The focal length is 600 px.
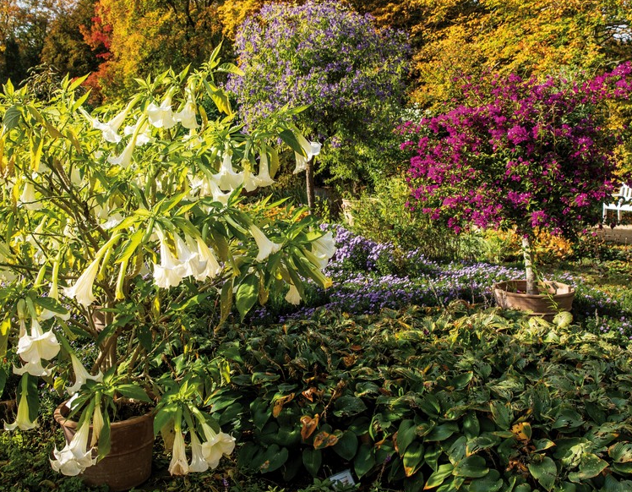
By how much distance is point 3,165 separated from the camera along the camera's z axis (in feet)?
6.69

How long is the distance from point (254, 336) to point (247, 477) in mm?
1064

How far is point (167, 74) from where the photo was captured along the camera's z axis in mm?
2494

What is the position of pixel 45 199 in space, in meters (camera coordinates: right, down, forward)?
(-1.10, -0.19, 2.49)

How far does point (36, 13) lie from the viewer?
29.5 m

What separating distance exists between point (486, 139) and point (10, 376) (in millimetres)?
4036

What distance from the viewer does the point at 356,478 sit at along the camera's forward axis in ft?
9.58

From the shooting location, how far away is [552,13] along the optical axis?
11.3m

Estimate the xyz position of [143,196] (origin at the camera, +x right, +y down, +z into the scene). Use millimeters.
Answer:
(-637, -184, 2240)

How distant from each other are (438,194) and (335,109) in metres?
4.21

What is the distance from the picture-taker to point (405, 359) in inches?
125

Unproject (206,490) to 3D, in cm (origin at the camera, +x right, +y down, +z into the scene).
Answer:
(-50, 112, 282)

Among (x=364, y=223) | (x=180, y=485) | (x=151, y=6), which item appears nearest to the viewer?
(x=180, y=485)

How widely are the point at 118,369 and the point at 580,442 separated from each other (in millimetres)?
1945

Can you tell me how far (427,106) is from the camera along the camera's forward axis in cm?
1377

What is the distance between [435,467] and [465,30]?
1323 cm

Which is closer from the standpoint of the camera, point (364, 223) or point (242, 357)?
point (242, 357)

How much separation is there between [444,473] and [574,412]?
0.63 m

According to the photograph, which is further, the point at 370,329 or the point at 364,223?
the point at 364,223

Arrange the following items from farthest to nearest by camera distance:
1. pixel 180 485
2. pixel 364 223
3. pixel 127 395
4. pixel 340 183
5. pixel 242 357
pixel 340 183, pixel 364 223, pixel 242 357, pixel 180 485, pixel 127 395

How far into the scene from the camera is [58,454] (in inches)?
92.0

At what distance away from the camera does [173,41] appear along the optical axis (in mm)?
18988
